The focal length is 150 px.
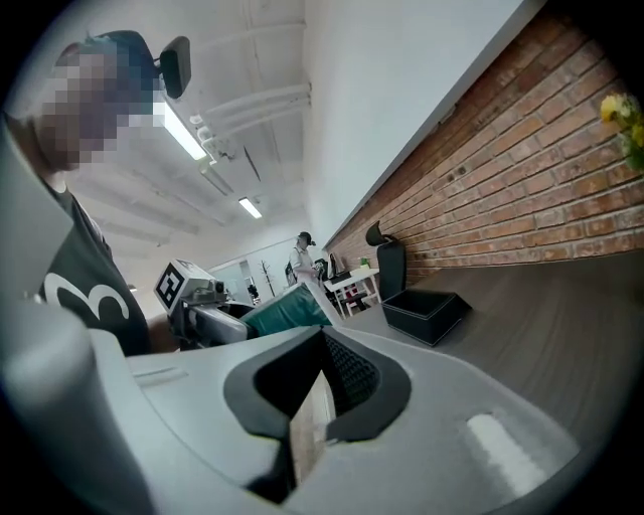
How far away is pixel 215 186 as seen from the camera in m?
2.087

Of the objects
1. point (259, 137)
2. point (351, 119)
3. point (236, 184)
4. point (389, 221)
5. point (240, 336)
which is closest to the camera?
point (240, 336)

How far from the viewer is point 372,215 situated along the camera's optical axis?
4.580 feet

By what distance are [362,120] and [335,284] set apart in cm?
159.7

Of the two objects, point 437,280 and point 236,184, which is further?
point 236,184

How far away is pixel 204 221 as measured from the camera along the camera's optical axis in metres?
3.794

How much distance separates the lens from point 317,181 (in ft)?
7.544

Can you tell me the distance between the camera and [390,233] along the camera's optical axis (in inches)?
48.07

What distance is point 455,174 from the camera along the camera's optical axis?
1.679 feet

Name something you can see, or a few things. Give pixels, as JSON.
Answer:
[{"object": "container", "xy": [423, 313]}]

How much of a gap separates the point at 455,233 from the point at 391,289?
589 millimetres

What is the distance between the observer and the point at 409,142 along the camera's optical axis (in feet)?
1.839

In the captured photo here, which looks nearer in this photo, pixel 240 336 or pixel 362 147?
pixel 240 336

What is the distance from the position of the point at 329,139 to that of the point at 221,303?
170.2 centimetres

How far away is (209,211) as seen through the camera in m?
3.341

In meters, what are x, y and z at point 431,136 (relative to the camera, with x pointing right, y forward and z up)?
(0.520, 0.529, 0.580)

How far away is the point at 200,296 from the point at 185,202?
3993 mm

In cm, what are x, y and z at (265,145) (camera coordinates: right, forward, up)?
(-93.3, 203.5, 177.5)
